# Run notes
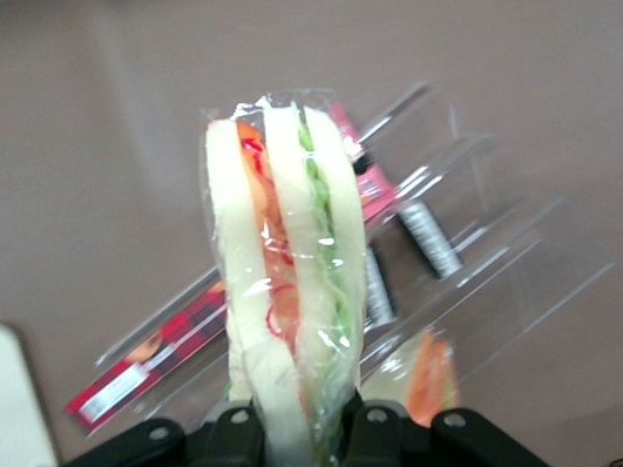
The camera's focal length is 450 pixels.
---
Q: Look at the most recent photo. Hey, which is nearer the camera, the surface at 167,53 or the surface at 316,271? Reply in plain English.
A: Measured from the camera, the closer of the surface at 167,53 and the surface at 316,271 is the surface at 316,271.
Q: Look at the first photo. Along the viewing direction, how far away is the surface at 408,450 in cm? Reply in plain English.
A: The camera is separated from the surface at 408,450 by 9.7 cm.
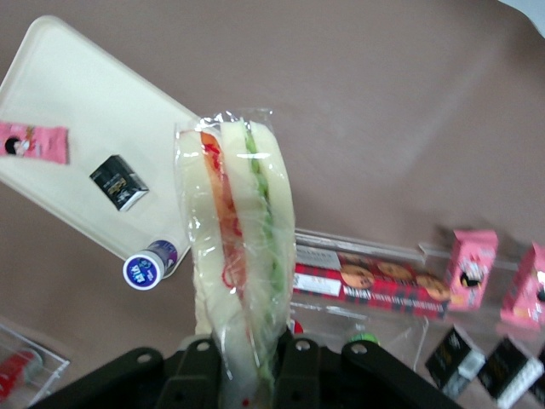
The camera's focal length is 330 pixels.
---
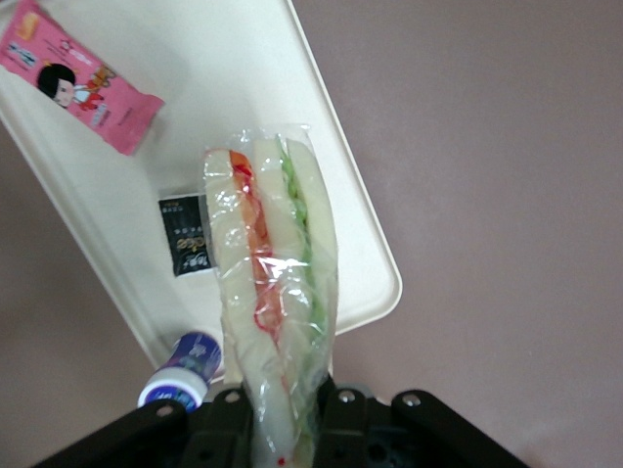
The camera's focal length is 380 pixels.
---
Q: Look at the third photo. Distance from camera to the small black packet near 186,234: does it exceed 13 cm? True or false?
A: true
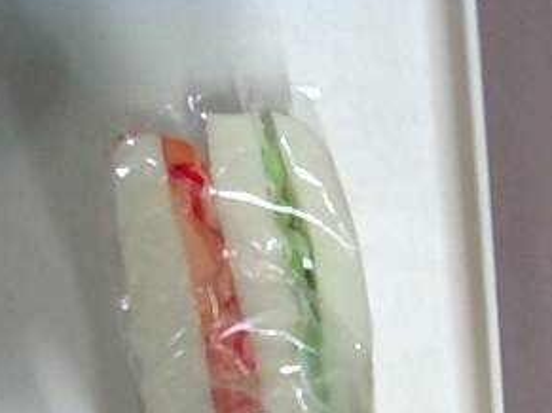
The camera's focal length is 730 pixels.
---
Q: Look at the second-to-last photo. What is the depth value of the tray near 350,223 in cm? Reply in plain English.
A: The tray near 350,223 appears at a camera distance of 35.9 cm.
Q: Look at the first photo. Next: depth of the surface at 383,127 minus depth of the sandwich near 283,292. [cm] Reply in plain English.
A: The offset in depth of the surface at 383,127 relative to the sandwich near 283,292 is 39.7 cm.
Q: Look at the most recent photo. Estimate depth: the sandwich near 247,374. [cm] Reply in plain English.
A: The depth of the sandwich near 247,374 is 13.4 cm.
